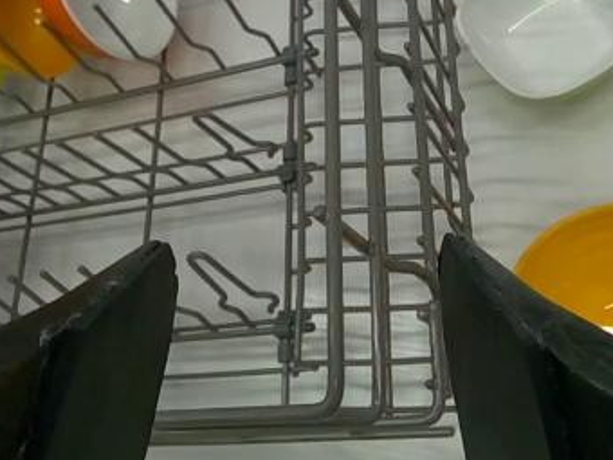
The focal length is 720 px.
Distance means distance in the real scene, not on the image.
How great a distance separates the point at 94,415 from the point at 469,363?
0.06m

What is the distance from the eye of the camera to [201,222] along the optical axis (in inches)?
19.70

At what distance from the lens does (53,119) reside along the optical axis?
57.2cm

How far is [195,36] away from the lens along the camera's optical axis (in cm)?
53.9

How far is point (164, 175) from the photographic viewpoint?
523 mm

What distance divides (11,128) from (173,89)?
0.15m

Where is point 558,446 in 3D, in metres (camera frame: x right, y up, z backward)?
(0.026, -0.022, -0.075)

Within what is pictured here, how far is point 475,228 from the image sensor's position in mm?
435

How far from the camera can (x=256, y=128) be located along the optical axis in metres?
0.50

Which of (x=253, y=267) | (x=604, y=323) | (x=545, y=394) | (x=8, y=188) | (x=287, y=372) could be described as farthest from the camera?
(x=8, y=188)

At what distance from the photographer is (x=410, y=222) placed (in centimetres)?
44.1

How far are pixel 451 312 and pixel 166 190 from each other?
1.307 feet

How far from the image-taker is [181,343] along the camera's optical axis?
1.571 feet

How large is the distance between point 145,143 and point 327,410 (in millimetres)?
366

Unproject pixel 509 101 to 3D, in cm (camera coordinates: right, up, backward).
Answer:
(13.0, 8.2, -44.8)

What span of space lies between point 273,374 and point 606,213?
217mm

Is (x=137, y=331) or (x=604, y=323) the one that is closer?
(x=137, y=331)

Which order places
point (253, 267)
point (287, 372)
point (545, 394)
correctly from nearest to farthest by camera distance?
point (545, 394) → point (287, 372) → point (253, 267)

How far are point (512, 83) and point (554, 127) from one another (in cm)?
3.7

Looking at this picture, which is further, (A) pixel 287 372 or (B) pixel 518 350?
(A) pixel 287 372

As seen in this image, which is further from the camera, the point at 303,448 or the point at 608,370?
the point at 303,448

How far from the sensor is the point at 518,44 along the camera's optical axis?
0.45 metres

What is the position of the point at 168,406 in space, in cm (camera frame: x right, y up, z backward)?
(-8.8, -11.2, -47.2)
